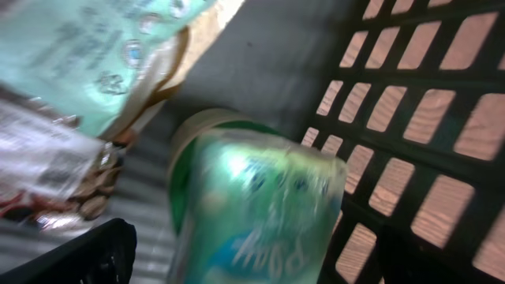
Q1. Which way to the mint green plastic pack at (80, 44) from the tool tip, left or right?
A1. left

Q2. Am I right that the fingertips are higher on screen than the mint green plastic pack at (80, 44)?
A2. no

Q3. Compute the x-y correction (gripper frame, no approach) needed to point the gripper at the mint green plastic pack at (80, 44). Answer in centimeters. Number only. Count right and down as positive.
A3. (-7.2, -6.2)

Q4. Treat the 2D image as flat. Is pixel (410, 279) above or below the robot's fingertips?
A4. below

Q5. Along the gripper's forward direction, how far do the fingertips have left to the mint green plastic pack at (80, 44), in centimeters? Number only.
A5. 4.3

